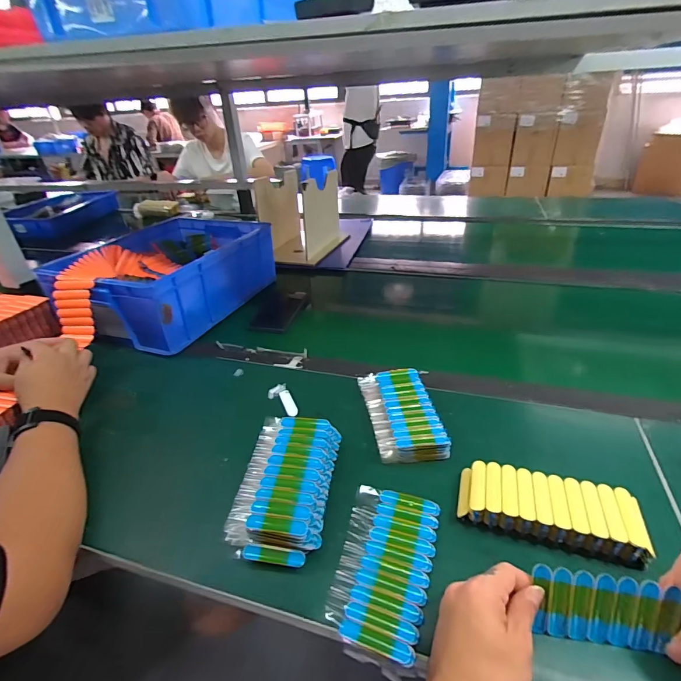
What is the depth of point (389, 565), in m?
0.384
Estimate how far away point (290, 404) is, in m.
0.586
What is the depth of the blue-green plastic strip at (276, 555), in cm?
39.3
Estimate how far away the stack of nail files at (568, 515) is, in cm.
40.7
